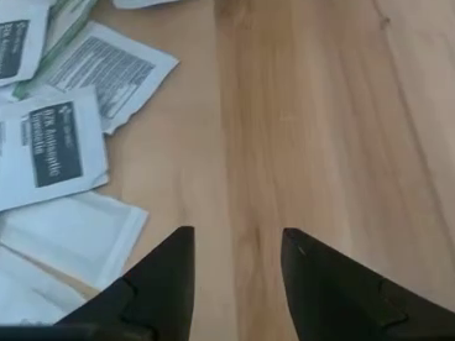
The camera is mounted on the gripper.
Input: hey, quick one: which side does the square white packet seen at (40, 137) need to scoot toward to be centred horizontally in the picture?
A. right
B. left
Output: A
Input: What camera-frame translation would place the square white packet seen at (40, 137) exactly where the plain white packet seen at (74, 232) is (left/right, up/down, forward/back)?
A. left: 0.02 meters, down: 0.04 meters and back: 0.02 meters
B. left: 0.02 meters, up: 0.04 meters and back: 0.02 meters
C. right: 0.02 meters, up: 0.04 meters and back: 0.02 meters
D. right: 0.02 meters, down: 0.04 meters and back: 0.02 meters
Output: D
